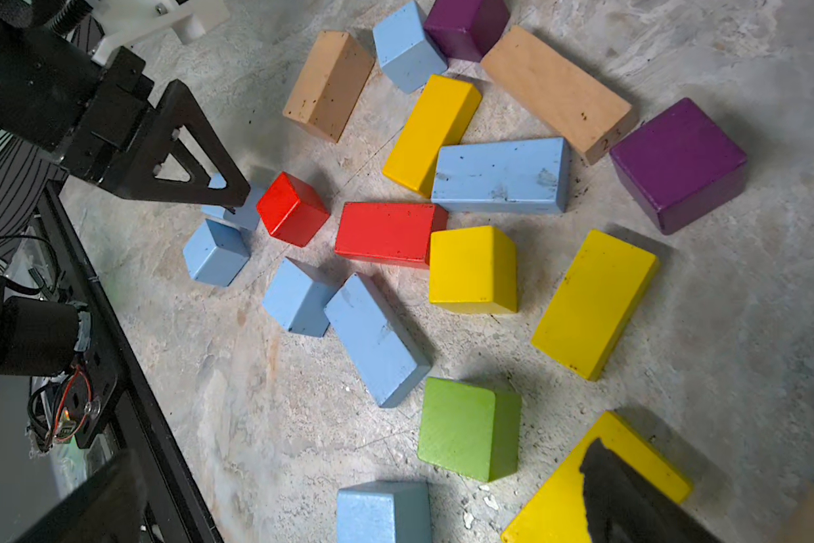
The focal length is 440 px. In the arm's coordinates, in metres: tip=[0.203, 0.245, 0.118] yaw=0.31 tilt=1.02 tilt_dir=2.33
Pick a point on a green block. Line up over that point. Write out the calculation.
Green block: pixel (468, 428)
Going straight down, the gripper lands at: (495, 459)
Error right in the image ≈ -0.008 m
Error up in the image ≈ 0.010 m
Image right, in the arm's axes = (cos(yaw), sin(yaw)) = (cos(0.31), sin(0.31)) = (0.952, 0.305)
Image up, in the arm's axes = (-sin(yaw), cos(yaw)) = (-0.305, 0.952)
Move = error right × image right + error up × image up = -0.008 × (0.952, 0.305) + 0.010 × (-0.305, 0.952) = (-0.011, 0.007) m
Target = tip + move = (0.203, 0.245) + (-0.011, 0.007) = (0.192, 0.252) m
Length of the move = √((-0.011)² + 0.007²) = 0.013 m
Lined up before the move (within 0.02 m)? 0.013 < 0.02, so yes
